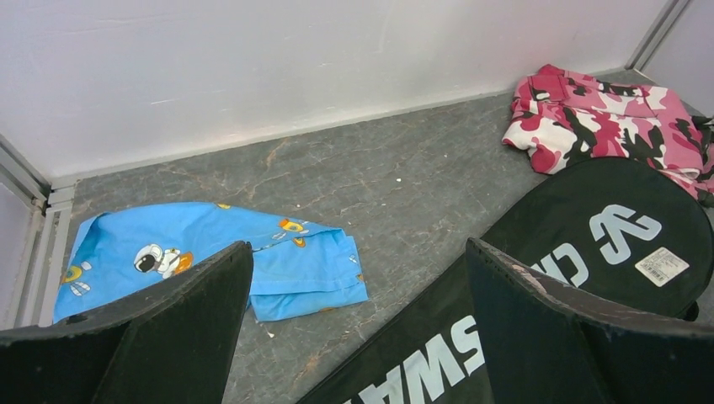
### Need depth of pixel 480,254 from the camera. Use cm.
approx. 12.9 centimeters

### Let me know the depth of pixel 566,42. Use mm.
approx. 718 millimeters

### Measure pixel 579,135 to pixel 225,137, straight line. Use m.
approx. 0.583 meters

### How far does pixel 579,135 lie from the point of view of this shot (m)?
approx. 0.592 meters

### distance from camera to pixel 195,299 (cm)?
approx. 9.7 centimeters

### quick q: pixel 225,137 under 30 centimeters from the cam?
no

